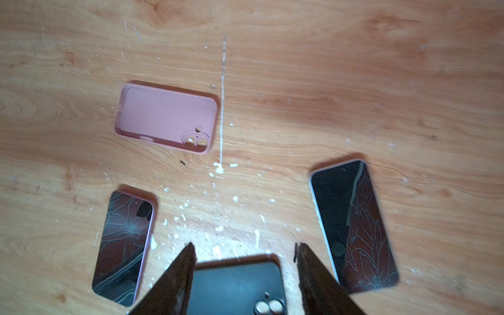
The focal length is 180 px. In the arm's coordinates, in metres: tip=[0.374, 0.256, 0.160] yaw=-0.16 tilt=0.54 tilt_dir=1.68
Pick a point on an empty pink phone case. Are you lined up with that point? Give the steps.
Empty pink phone case: pixel (166, 117)
Going straight down, the gripper lands at: (261, 198)
Gap right in the picture ≈ -0.137 m
Gap up in the picture ≈ 0.108 m
Picture right, in the arm's axes = (cos(yaw), sin(yaw)) = (cos(-0.16), sin(-0.16)) = (0.987, -0.159)
Picture up, in the arm's axes = (-sin(yaw), cos(yaw)) = (0.159, 0.987)
Move = gap right × picture right + gap up × picture up = -0.137 × (0.987, -0.159) + 0.108 × (0.159, 0.987) = (-0.118, 0.128) m
Target = tip + move = (0.374, 0.256) + (-0.118, 0.128) = (0.256, 0.384) m
Length of the move = √((-0.118)² + 0.128²) = 0.174 m
Lined up (within 0.02 m)? 0.174 ≥ 0.02, so no
